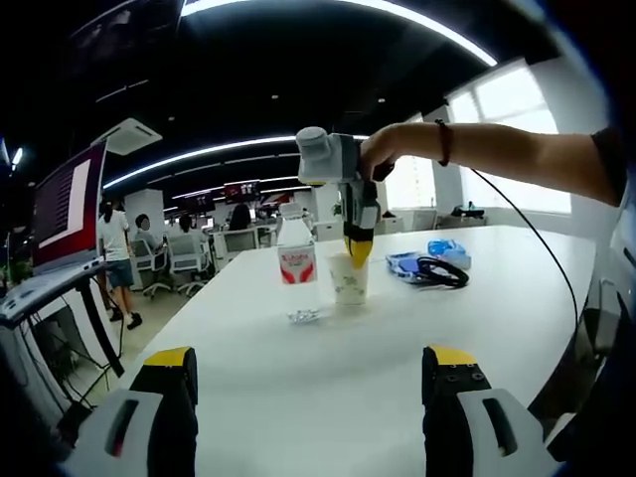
What's the front-to-back distance from point [441, 109] to point [424, 175], relative to the camera?
Roughly 88.4 centimeters.
Please determine how far apart point [424, 175] and point [377, 243] are.
Around 308.3 centimeters, point to point.
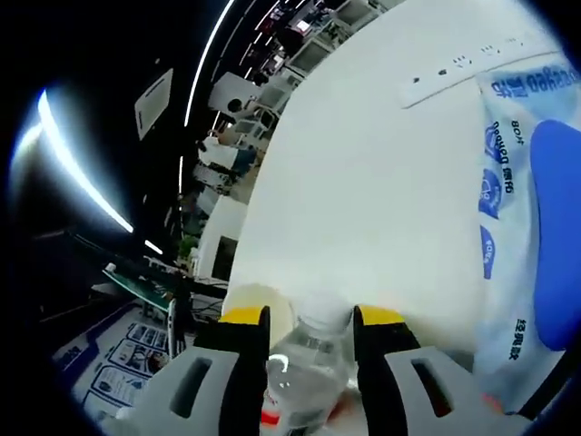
What's the front-to-back distance from point [379, 109] to point [310, 131], relative to the camera?
Roughly 15.0 centimeters.
Please determine how far apart point [446, 328] and point [369, 222] are.
Around 10.2 centimeters, point to point.
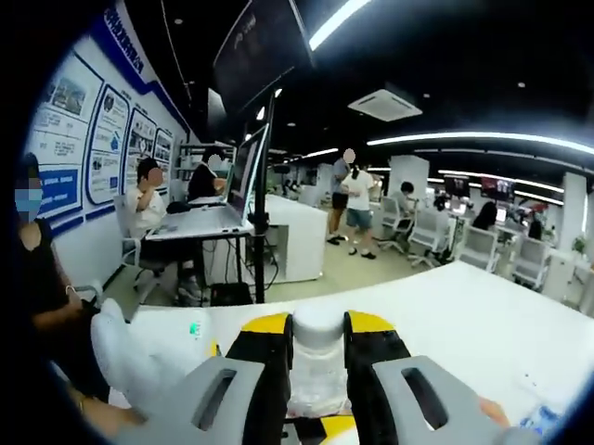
What's the front-to-back distance from point [233, 331] to point [469, 144], relative to the camera?
Roughly 320.0 centimeters.
Please determine how far apart point [161, 142] and point [386, 247] are.
Around 456.7 centimeters, point to point.
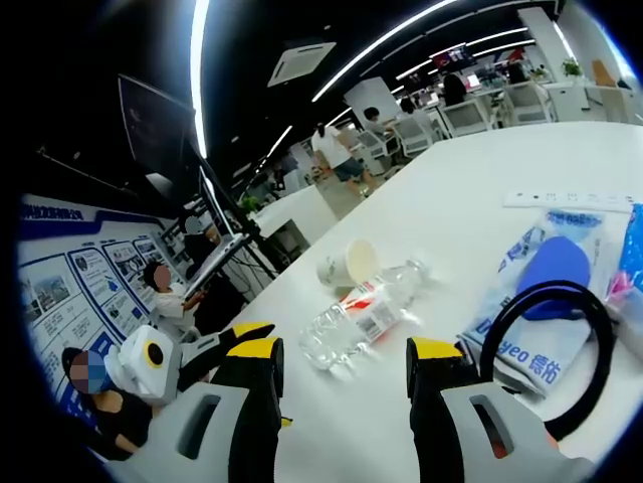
What's the front-to-back distance from point [514, 173] to point [361, 112], relative to the camera?
Roughly 406.4 centimeters.
Please determine how far apart point [315, 193] and point [514, 173] are.
Around 191.4 centimeters, point to point.
